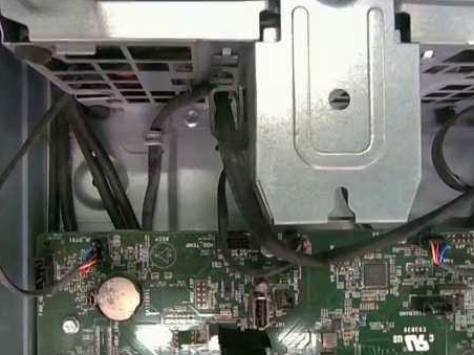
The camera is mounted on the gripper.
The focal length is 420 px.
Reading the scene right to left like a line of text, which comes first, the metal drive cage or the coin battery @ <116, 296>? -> the metal drive cage
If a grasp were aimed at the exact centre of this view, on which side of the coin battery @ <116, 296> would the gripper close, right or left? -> right
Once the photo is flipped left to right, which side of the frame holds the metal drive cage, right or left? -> left
